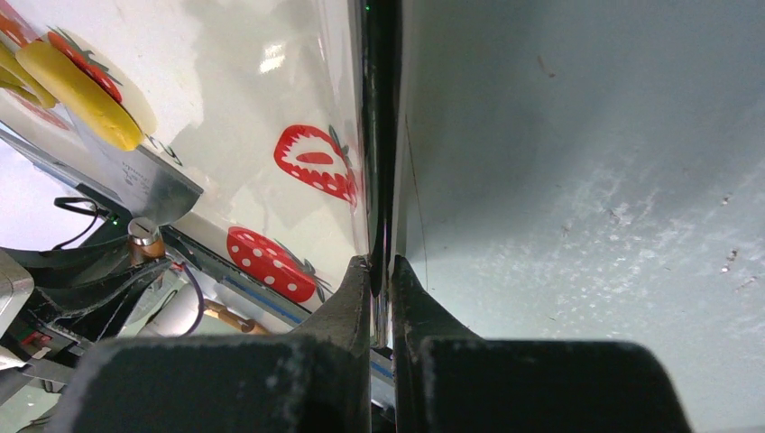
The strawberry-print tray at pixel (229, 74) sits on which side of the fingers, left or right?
left

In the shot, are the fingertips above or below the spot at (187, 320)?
above

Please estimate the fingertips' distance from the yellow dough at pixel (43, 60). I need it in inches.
6.2

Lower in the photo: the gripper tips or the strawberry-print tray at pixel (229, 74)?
the gripper tips

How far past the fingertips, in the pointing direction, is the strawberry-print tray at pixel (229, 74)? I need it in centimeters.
1.7

